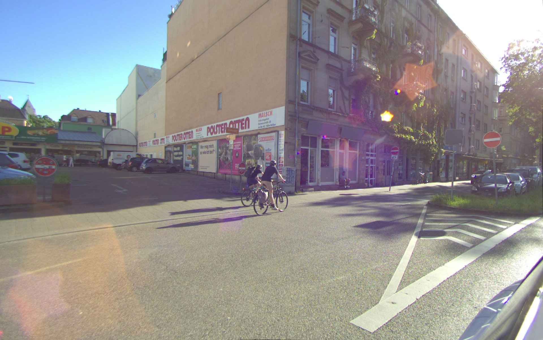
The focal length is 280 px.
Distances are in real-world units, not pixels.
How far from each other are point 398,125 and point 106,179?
23.3 m

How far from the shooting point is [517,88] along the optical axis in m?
33.8

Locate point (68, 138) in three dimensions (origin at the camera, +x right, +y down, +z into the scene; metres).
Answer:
(-31.93, -4.35, 44.86)

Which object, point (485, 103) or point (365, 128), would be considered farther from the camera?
point (485, 103)

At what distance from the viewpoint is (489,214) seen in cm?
965

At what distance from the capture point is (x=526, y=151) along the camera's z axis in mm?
72981

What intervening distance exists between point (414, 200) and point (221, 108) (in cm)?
1490

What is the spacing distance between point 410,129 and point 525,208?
1641 centimetres

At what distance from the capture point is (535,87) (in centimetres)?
3293

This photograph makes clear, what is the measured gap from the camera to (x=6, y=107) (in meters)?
76.0

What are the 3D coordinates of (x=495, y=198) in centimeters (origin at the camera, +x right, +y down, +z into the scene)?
(1000, 133, 1235)

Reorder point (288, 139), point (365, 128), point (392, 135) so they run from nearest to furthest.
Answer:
point (288, 139)
point (365, 128)
point (392, 135)

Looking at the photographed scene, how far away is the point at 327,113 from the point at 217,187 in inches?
320

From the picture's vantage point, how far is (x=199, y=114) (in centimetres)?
2571

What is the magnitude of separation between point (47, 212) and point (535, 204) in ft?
54.6

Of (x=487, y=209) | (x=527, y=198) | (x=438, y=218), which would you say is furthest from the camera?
(x=527, y=198)

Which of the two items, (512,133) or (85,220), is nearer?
(85,220)

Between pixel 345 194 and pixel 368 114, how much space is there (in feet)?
27.2

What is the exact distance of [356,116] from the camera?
774 inches

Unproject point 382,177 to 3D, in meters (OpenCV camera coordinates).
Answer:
(9.22, 0.85, 22.61)

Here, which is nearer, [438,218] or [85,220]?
[85,220]

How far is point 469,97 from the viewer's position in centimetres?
3721

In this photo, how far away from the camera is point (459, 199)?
11.5 meters
